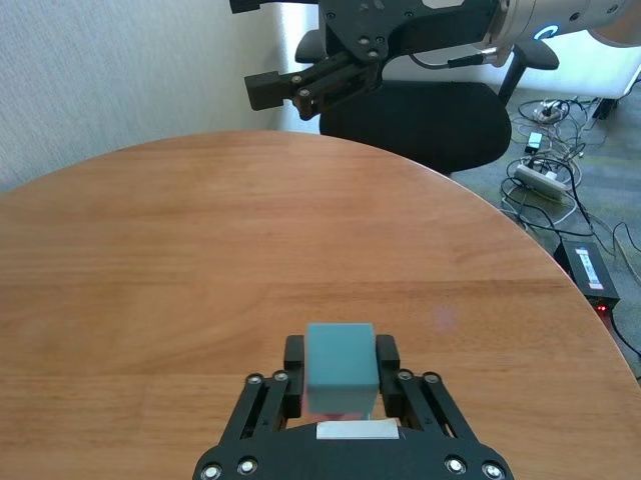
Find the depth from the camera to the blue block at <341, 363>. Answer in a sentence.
The blue block at <341, 363> lies at roughly 160 mm from the camera.
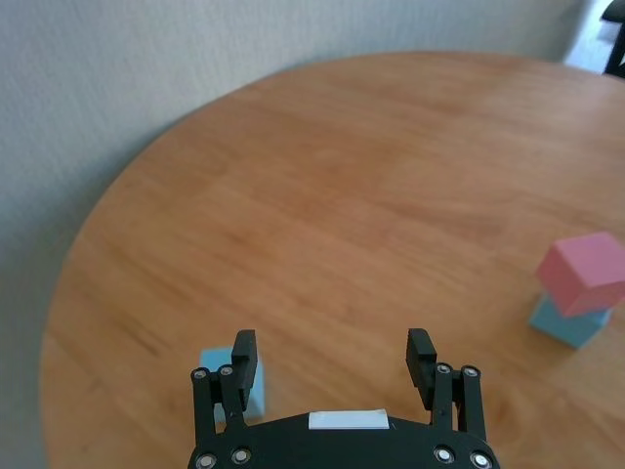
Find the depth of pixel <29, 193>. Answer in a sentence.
Pixel <29, 193> lies at roughly 386 mm from the camera.
